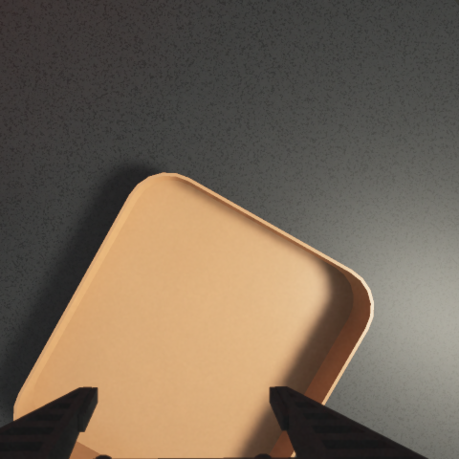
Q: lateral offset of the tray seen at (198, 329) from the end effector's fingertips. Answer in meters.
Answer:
It comes to 0.013 meters right.
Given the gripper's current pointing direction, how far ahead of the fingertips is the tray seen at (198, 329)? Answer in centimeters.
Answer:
I'd say 20.4 centimeters.
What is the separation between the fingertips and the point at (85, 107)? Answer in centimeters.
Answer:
The fingertips are 28.4 centimeters from the point at (85, 107).
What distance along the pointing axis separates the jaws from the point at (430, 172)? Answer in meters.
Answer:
0.207 meters from the fingertips.
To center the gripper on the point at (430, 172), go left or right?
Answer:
The point at (430, 172)? right.
